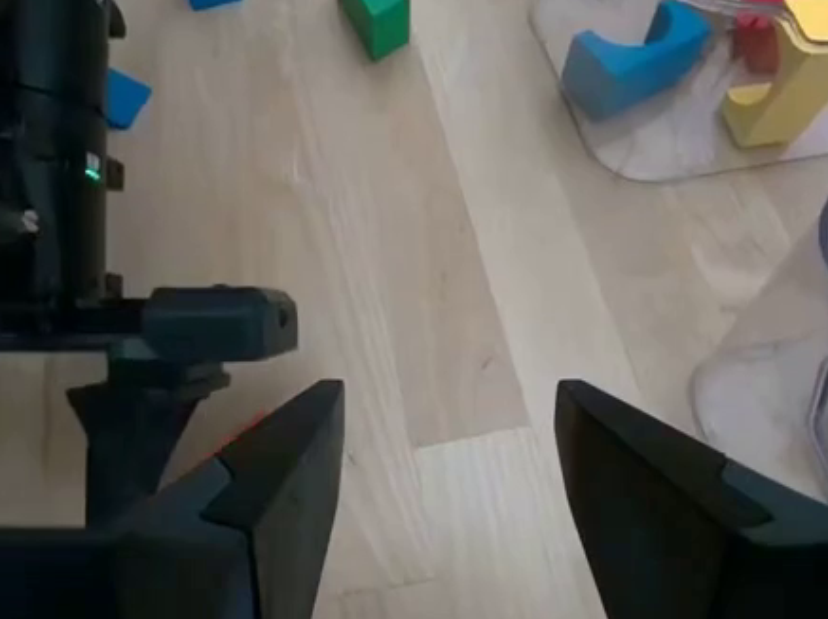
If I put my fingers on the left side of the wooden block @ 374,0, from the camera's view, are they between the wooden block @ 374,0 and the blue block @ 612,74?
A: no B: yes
A
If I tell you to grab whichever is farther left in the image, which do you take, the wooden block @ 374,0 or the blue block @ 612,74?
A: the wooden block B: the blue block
A
